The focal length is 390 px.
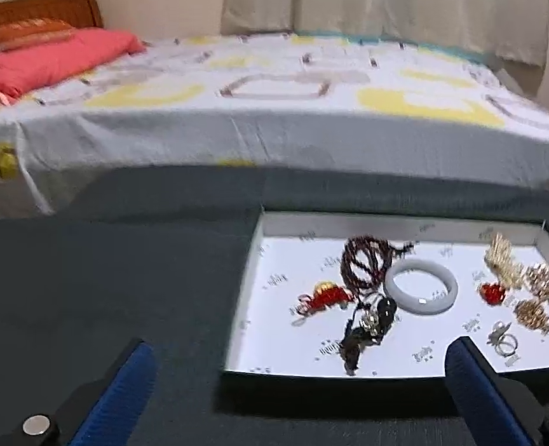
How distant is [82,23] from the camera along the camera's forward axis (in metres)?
1.821

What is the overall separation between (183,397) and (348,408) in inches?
4.52

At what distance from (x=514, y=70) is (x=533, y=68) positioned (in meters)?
0.125

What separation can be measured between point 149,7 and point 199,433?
88.33 inches

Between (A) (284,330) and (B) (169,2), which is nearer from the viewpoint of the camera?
(A) (284,330)

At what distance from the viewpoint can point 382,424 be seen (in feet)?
0.747

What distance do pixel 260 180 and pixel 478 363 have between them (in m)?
0.497

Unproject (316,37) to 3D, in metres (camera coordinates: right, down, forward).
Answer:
(0.192, -0.914, 1.773)

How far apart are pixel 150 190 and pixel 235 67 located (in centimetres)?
61.8

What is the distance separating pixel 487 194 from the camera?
1.737ft

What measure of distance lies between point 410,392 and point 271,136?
18.97 inches

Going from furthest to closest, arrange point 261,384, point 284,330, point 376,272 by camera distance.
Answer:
1. point 376,272
2. point 284,330
3. point 261,384

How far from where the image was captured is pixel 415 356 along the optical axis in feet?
0.898

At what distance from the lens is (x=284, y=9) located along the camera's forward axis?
1.754m

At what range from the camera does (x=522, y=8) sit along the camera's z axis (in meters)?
1.460

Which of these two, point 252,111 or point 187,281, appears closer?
point 187,281

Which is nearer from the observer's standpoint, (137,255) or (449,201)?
(137,255)

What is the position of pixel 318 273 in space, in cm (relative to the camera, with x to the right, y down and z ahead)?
(4.1, 4.7, 36.3)

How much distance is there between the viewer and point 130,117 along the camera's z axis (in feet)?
2.192

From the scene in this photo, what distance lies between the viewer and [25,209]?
753 mm

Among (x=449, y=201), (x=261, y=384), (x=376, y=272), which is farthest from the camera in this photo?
(x=449, y=201)

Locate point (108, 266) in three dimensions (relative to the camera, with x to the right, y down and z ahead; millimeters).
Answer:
(-171, 43, 378)

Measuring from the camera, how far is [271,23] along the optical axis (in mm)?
1804
